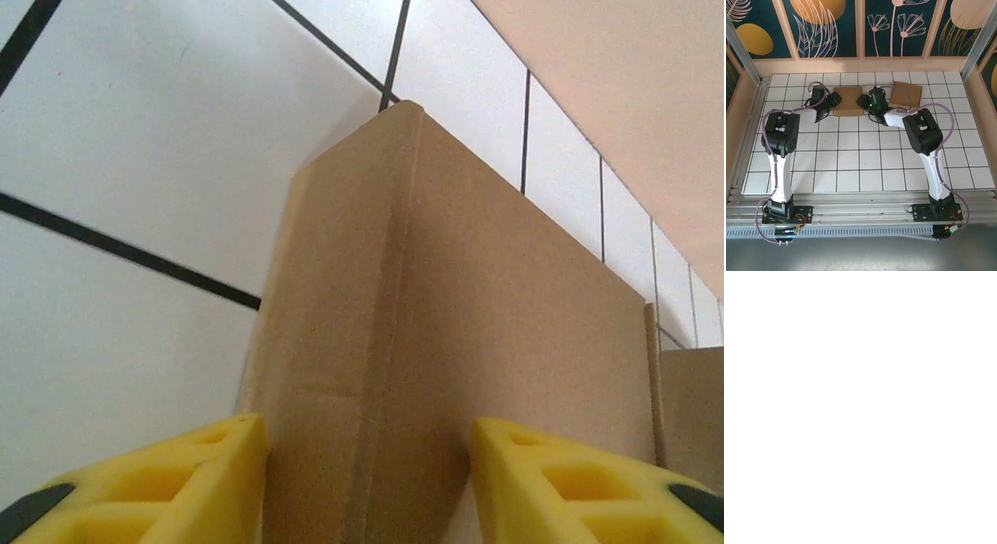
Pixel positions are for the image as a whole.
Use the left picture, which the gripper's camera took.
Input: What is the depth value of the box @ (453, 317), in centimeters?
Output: About 9.8 centimeters.
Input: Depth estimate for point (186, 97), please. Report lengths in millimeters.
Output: About 121 millimeters.
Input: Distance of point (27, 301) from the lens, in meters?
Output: About 0.091 meters.
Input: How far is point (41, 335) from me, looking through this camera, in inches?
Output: About 3.6 inches.
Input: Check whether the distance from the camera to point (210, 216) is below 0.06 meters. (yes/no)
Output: No.
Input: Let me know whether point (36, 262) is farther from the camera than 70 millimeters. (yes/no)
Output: Yes.
